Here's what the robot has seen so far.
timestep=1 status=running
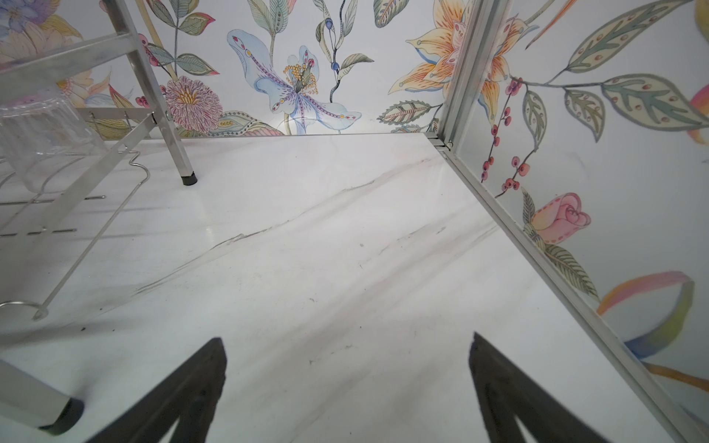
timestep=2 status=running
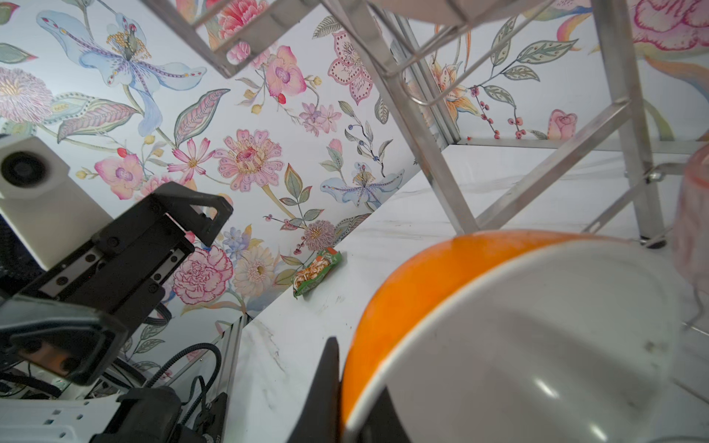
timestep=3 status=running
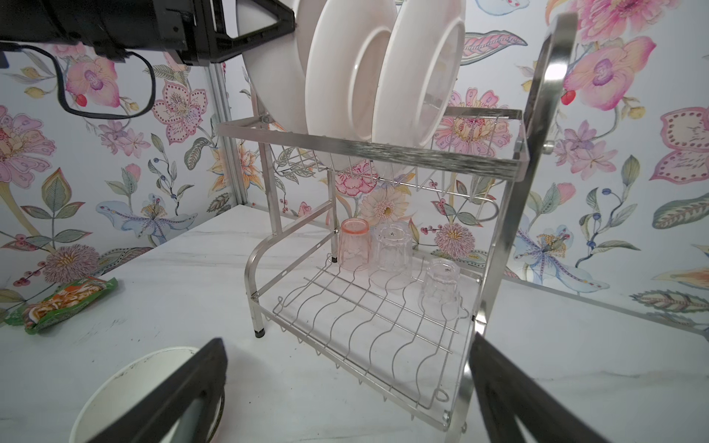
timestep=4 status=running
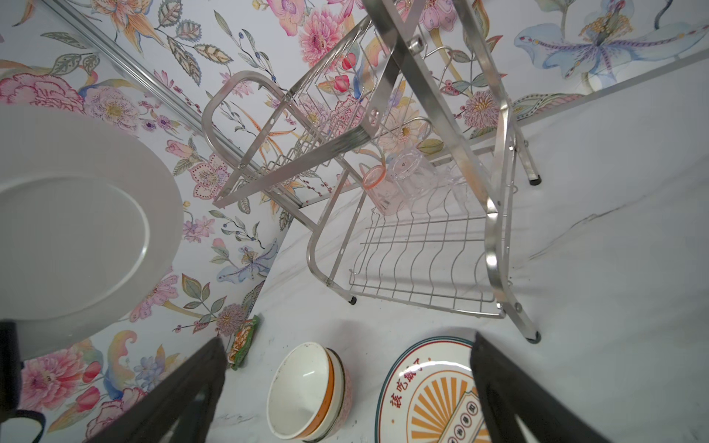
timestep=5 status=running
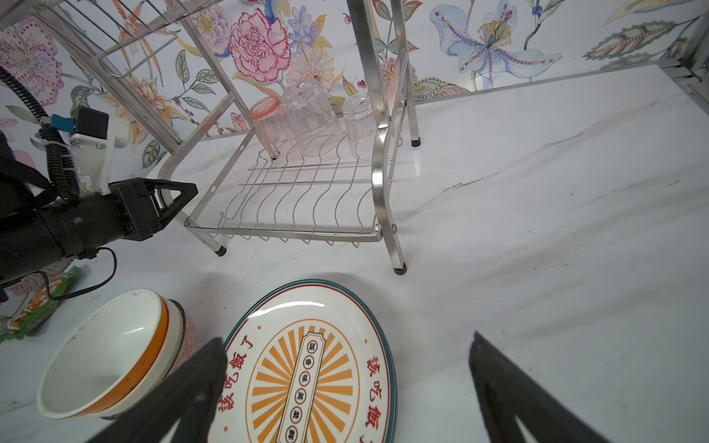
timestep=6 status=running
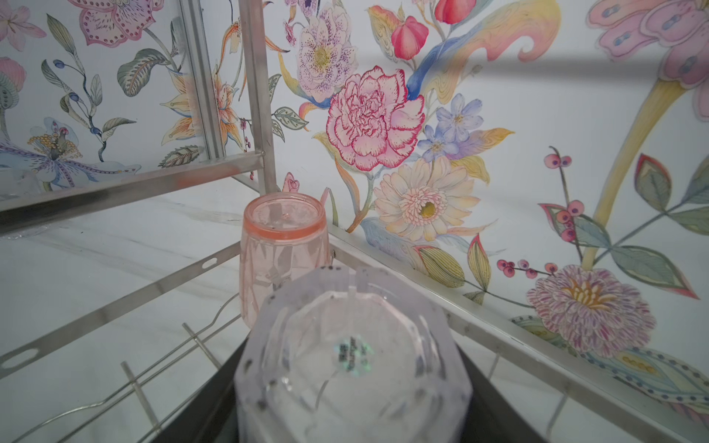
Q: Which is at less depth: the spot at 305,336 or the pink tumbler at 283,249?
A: spot at 305,336
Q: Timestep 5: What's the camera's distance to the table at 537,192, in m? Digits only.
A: 0.319
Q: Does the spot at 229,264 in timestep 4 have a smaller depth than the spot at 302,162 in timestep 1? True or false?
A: False.
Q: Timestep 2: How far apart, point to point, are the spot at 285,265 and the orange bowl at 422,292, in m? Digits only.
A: 0.662
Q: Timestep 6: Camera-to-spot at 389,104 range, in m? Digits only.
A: 0.324
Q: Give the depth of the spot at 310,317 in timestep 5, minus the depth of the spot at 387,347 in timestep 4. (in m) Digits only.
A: -0.119
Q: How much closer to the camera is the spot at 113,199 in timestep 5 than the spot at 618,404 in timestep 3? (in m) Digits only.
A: 0.048
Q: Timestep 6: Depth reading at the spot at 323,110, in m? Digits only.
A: 0.397
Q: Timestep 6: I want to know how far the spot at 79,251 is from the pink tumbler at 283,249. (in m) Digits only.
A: 0.342
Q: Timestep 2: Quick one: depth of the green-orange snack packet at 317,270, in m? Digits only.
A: 0.550
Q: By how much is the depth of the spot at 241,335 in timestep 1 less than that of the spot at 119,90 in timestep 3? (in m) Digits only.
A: 0.392
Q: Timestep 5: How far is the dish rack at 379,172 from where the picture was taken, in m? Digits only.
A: 0.218
